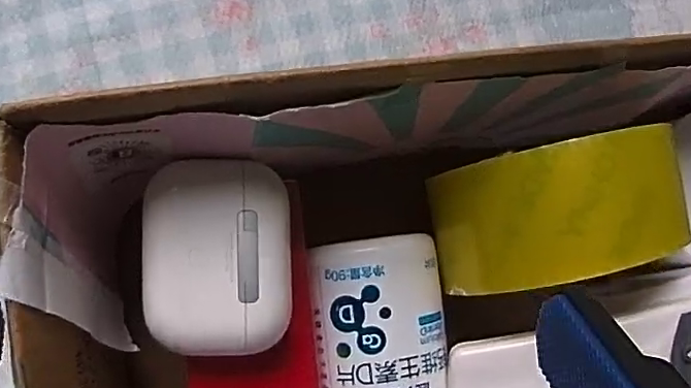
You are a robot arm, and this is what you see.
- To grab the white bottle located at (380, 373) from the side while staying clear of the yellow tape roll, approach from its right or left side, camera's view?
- left
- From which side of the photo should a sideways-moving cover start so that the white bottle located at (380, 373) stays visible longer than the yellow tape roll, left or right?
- right
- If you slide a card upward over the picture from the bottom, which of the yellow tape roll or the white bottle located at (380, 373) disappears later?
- the yellow tape roll
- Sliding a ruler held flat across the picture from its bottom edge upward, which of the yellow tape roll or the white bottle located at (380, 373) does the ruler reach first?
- the white bottle
